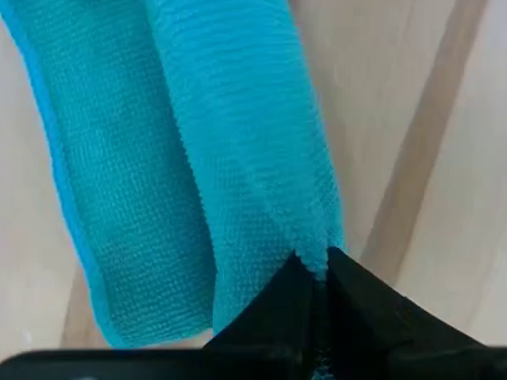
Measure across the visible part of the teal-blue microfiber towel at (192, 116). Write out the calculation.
Real size ≈ 7.7 cm
Edges: (53, 164), (307, 77)
Apparent size = √((307 − 53)² + (164 − 77)²) = 268 px
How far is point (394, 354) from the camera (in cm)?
5.6
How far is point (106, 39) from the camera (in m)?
0.114
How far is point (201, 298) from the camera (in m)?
0.122
